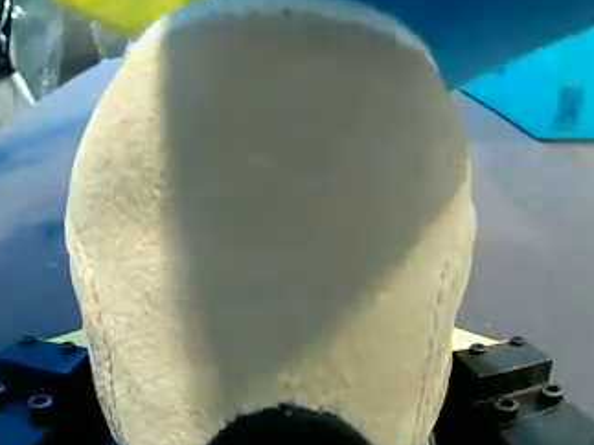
Input: What's the range from the camera to the surface at (72, 319) (centimetres)?
Output: Roughly 15.8 centimetres
Input: how far away is the surface at (35, 129) from the camera in this shot
(Unit: centimetres)
Output: Roughly 38.1 centimetres
Input: Tell me how far it is between the surface at (571, 103) and the surface at (72, 319). (Unit: centimetres)
Output: Roughly 46.4 centimetres
